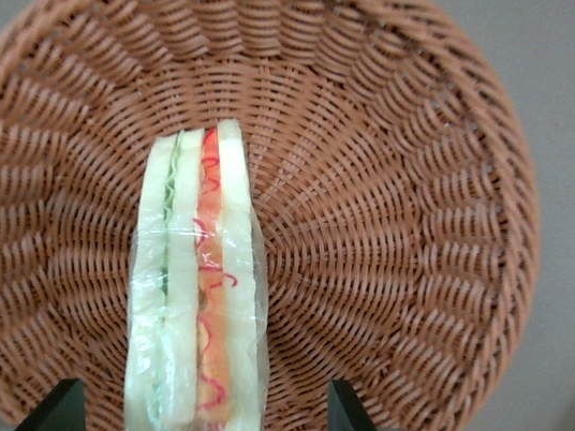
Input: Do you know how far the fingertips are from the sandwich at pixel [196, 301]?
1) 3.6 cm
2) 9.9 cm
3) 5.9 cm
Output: 1
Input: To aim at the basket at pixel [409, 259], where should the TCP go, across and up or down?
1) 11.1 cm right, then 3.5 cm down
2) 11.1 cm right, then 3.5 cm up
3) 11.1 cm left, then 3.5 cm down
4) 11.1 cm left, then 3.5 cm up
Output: 2
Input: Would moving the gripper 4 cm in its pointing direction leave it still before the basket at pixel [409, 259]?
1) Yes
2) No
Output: 1
